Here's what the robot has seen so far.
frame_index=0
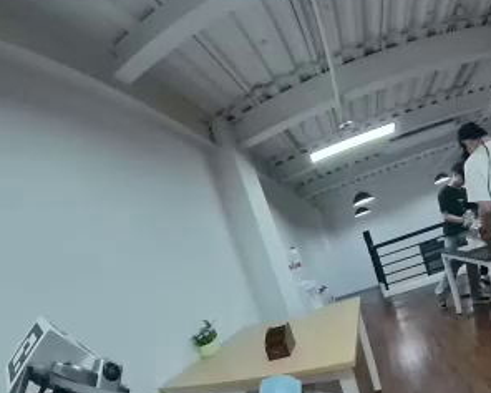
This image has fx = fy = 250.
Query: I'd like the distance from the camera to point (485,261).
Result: I'd say 1.12 meters.
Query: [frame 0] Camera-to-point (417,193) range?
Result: 4.26 meters.
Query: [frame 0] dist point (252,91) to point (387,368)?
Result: Estimated: 2.83 meters.
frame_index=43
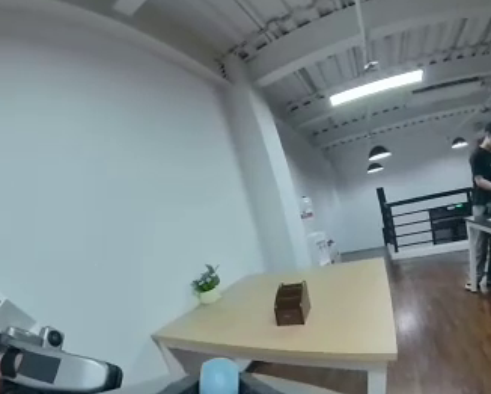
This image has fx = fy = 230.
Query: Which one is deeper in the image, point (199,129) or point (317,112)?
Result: The farther one is point (317,112).
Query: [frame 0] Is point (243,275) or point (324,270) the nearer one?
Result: Pretty sure it's point (243,275).
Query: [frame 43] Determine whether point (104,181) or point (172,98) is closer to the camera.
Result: Point (104,181) is in front.
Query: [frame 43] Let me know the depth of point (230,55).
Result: I'd say 2.29 meters.
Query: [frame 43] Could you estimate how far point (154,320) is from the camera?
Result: Point (154,320) sits about 0.93 meters away.
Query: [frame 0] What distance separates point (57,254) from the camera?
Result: Maybe 0.98 meters.
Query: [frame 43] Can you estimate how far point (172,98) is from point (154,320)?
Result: It comes to 1.46 meters.
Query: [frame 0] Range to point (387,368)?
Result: Looks like 1.46 meters.
